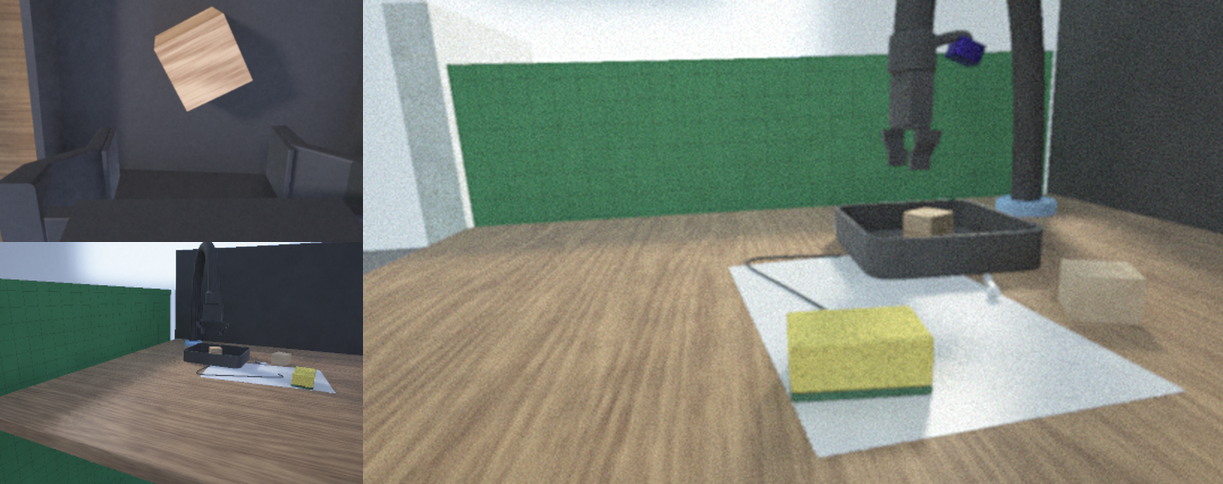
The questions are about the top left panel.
TCP correction for the tray:
Right by 3 inches and up by 2 inches
fingertip plane to the tray:
4 inches
